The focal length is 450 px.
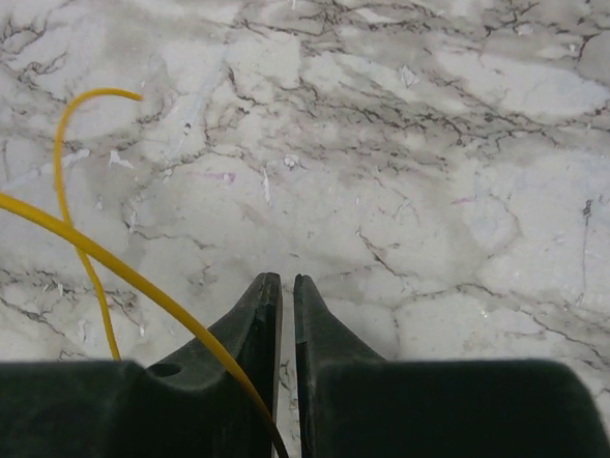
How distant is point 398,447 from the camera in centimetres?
3.0

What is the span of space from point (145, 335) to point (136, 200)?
7.1cm

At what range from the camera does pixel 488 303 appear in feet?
0.632

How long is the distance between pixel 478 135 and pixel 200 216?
139 millimetres

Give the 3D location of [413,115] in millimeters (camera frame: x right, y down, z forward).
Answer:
(51, -53, 212)

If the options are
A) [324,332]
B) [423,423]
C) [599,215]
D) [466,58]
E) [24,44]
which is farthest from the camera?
[24,44]

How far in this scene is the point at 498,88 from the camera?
0.205 metres

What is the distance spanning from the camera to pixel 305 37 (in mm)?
230

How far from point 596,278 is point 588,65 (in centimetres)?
9.4

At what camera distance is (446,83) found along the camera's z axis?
8.28 inches

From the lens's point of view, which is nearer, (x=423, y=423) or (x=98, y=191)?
(x=423, y=423)

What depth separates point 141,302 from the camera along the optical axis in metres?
0.229

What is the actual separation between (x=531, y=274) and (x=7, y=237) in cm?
27.4

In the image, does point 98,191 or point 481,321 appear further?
point 98,191

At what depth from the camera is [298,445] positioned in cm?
20.2

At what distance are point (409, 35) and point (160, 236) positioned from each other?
0.160 metres

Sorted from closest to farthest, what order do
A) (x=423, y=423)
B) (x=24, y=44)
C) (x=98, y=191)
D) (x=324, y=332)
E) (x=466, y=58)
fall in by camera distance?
(x=423, y=423)
(x=324, y=332)
(x=466, y=58)
(x=98, y=191)
(x=24, y=44)

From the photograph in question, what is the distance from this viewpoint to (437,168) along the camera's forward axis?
0.675ft

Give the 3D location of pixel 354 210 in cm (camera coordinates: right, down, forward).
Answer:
(2.3, -0.9, 21.1)

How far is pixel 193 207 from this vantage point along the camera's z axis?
23.0cm

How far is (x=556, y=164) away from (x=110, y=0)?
25.8cm

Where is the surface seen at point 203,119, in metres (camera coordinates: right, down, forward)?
(-0.054, -0.058, 0.236)
